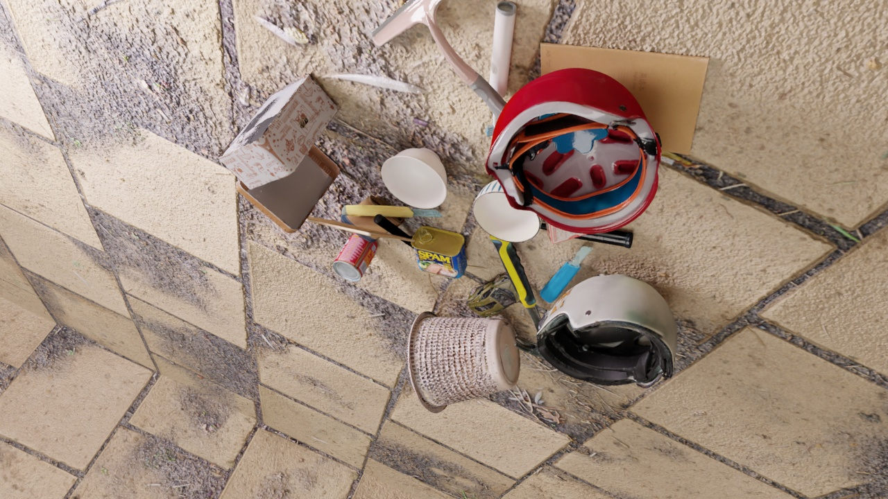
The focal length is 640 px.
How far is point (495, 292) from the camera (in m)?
1.286
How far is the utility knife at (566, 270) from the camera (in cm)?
117.9
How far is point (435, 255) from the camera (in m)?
1.222
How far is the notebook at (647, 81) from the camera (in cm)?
86.0
